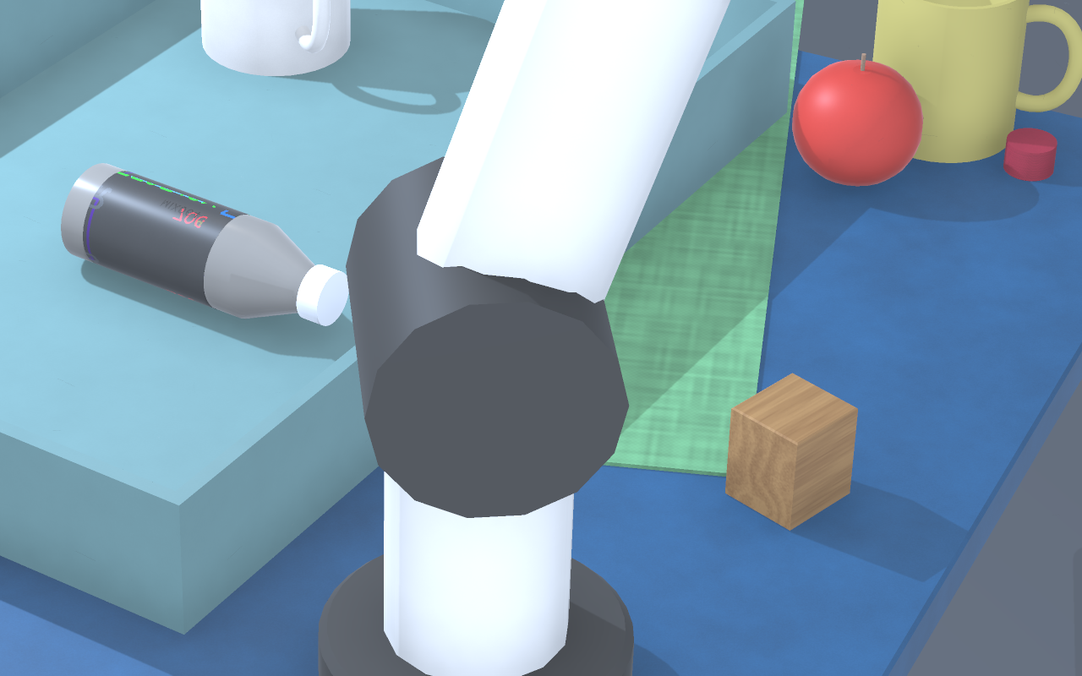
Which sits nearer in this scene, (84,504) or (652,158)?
(652,158)

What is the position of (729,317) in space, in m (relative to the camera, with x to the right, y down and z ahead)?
(0.102, -0.011, 1.796)

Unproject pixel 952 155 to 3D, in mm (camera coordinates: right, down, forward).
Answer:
(241, -107, 1943)

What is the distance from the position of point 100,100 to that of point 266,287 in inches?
11.00

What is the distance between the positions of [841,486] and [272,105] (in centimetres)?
48.8

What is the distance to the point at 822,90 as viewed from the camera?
6.196 feet

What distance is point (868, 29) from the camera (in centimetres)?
362.7

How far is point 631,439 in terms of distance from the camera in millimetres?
1698

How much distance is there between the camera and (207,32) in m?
2.010

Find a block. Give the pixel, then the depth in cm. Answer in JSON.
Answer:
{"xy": [790, 450], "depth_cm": 161.6}

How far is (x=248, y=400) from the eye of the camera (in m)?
1.712

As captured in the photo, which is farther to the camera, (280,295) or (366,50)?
(366,50)

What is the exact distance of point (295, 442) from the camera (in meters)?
1.590

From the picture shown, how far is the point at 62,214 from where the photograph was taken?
179.0 centimetres

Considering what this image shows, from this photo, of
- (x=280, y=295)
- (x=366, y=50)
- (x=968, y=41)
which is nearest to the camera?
(x=280, y=295)

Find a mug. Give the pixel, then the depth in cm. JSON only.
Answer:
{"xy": [969, 68], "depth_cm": 191.2}

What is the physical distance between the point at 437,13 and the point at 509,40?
0.742 m

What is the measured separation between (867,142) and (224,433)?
1.396ft

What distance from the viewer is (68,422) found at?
1.691 m
